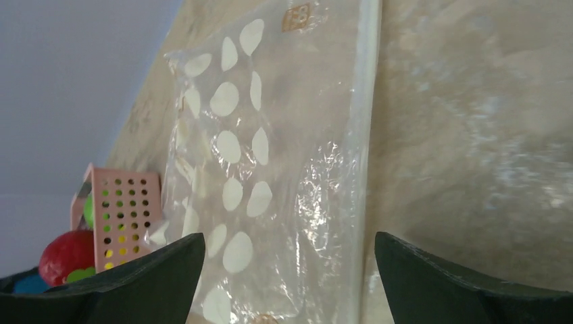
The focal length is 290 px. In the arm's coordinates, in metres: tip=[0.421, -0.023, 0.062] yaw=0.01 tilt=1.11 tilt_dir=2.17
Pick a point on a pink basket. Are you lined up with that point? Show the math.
Pink basket: at (126, 192)
Going straight down, the gripper lands at: (345, 230)
Offset right in the image ~ -0.312 m
Offset up in the image ~ 0.029 m
Image right, in the arm's axes = (cos(yaw), sin(yaw)) = (cos(0.01), sin(0.01)) = (1.000, 0.010)
Image up, in the arm's axes = (-sin(yaw), cos(yaw)) = (-0.010, 1.000)
Move = offset right * image right + offset up * image up = -0.312 * (1.000, 0.010) + 0.029 * (-0.010, 1.000) = (-0.312, 0.026) m
New position = tip + move = (0.421, -0.023) + (-0.312, 0.026) = (0.109, 0.003) m
Distance to move = sqrt((-0.312)**2 + 0.026**2) = 0.313 m
Lined up (within 0.02 m)? 0.313 >= 0.02, so no
